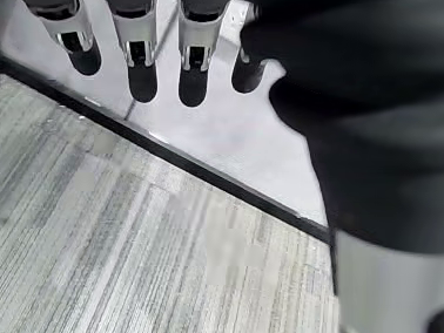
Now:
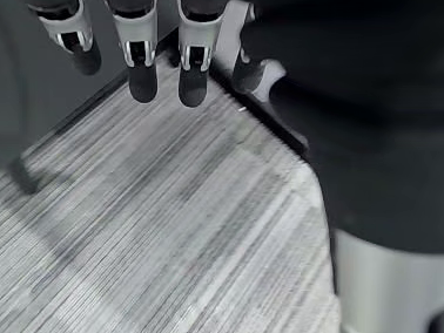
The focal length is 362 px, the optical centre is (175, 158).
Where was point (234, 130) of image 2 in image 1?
[79, 140]
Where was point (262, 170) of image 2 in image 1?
[117, 172]
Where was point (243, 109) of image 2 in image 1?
[83, 117]
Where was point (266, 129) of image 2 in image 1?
[110, 132]
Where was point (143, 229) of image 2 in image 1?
[0, 270]
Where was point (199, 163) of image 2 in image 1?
[50, 183]
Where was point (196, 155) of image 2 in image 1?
[46, 175]
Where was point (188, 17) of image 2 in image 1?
on the gripper
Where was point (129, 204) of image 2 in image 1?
out of view
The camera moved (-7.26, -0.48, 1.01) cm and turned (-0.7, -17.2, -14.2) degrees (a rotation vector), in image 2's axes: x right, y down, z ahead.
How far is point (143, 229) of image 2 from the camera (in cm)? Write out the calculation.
In image 1: (0, 270)
Lens distortion: small
Corrected for the turn = (0, 270) rotated by (0.7, 17.2, 14.2) degrees = (101, 225)
Parallax in x = 101 - 143 = -42 px
Pixels from centre = 101 - 175 = -74 px
Depth = (focal length · move right - pixels from centre · move ahead) / parallax = (362 · (-7.26) - (-74) · 1.01) / (-42) = (-2628.12 - (-74.74)) / (-42) = -2553.38 / (-42) = 60.8 cm
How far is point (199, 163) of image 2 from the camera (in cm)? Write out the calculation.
In image 1: (50, 183)
Lens distortion: small
Corrected for the turn = (50, 183) rotated by (0.7, 17.2, 14.2) degrees = (161, 161)
Parallax in x = 161 - 199 = -38 px
Pixels from centre = 161 - 175 = -14 px
Depth = (focal length · move right - pixels from centre · move ahead) / parallax = (362 · (-7.26) - (-14) · 1.01) / (-38) = (-2628.12 - (-14.14)) / (-38) = -2613.98 / (-38) = 68.8 cm
